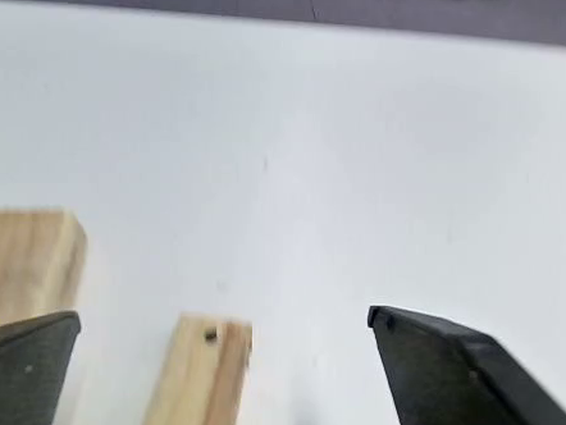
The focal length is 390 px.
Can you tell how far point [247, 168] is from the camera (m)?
0.222 m

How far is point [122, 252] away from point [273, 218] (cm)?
7.5 cm

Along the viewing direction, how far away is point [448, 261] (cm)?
18.5 cm

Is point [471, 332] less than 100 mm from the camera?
yes

